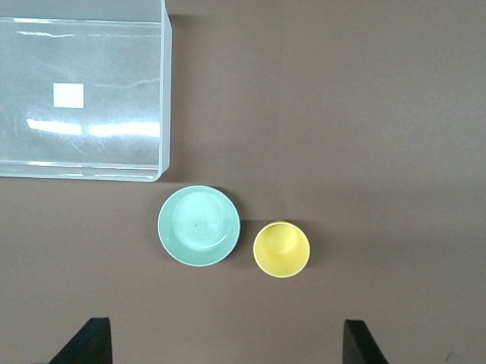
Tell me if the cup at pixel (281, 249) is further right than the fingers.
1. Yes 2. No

1. Yes

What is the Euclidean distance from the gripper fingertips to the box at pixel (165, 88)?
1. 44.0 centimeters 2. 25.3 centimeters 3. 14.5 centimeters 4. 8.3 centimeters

1. 44.0 centimeters

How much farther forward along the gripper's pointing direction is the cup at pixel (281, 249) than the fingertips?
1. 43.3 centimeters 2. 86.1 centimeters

1. 43.3 centimeters

